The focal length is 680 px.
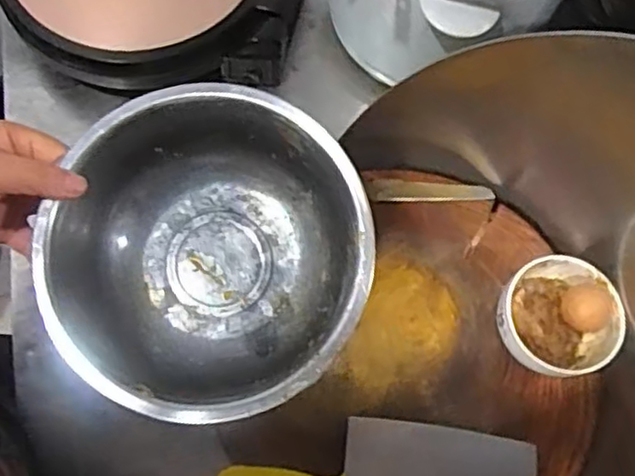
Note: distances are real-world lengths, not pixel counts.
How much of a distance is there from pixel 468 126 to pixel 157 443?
42.9 cm

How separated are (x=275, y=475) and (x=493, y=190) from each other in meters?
0.353

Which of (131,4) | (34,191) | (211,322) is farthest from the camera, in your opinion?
(131,4)

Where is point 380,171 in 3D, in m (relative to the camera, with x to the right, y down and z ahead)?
(0.064, -0.069, 0.696)

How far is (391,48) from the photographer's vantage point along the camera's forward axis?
74.0 centimetres

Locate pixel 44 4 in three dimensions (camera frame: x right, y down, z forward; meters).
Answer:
(-0.287, -0.245, 0.702)

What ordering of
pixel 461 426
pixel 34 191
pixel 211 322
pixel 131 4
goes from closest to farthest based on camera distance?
pixel 34 191 → pixel 211 322 → pixel 461 426 → pixel 131 4

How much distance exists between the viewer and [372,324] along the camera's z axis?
0.644 metres

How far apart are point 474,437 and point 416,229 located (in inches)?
7.93

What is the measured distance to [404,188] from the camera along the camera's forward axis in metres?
0.685

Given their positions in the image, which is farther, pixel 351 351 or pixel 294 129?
pixel 351 351

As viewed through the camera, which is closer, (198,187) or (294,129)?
(294,129)

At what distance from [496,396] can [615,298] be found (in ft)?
0.459

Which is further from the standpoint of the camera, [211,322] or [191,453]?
[191,453]

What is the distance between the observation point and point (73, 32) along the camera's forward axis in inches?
27.36

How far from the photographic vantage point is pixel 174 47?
71.0 centimetres

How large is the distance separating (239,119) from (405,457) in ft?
1.069

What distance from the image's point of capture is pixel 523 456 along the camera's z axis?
1.978ft

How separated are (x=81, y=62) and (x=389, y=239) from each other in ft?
1.236

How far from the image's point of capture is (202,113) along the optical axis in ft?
1.583

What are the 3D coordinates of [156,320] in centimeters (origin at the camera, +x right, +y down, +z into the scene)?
(-12.0, 6.1, 50.0)

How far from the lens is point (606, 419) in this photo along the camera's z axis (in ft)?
2.043

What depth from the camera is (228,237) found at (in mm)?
513
